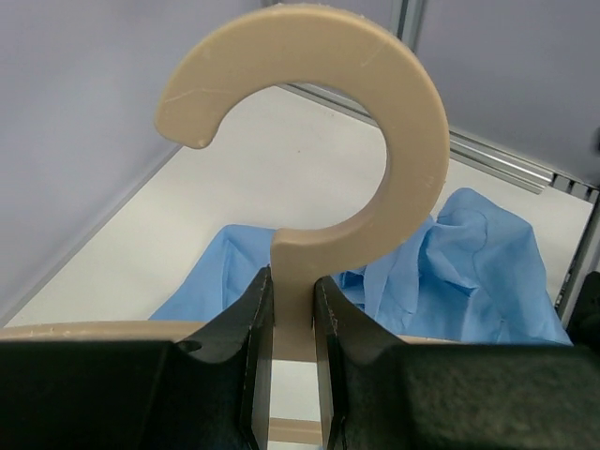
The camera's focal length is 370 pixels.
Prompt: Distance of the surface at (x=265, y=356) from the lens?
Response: 10.0 cm

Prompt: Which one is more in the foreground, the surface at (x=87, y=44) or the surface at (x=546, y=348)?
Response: the surface at (x=546, y=348)

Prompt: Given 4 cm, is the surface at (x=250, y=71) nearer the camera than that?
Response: no

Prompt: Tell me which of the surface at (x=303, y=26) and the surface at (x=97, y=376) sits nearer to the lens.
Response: the surface at (x=97, y=376)

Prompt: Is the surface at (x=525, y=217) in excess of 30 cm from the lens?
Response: yes

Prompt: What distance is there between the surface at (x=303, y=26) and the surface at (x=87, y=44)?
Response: 57.5 cm

